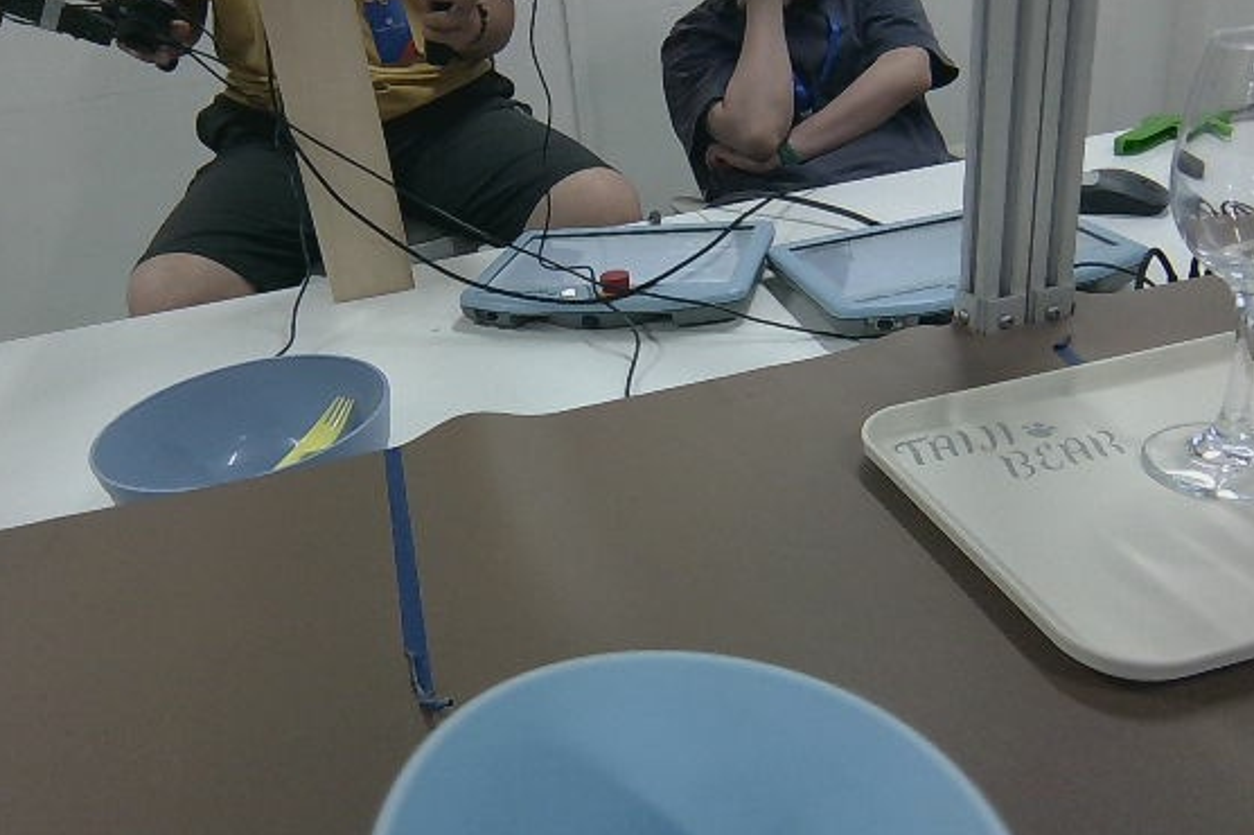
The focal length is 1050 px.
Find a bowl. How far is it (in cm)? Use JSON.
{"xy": [224, 425], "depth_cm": 76.7}
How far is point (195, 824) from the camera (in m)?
0.38
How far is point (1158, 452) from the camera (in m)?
0.50
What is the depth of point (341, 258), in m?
1.16
